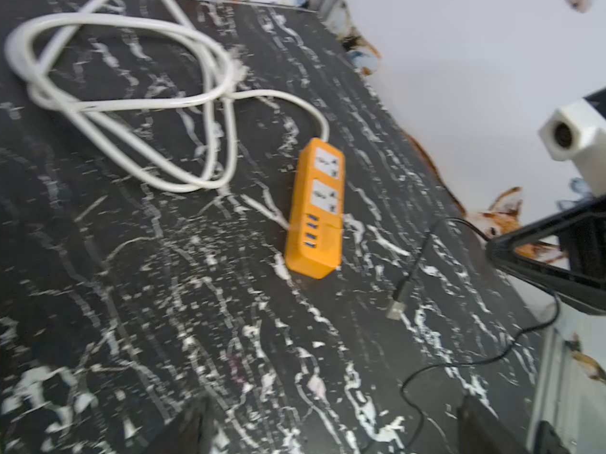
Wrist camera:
tool tip to the orange power strip, distance please Answer: About 0.255 m.
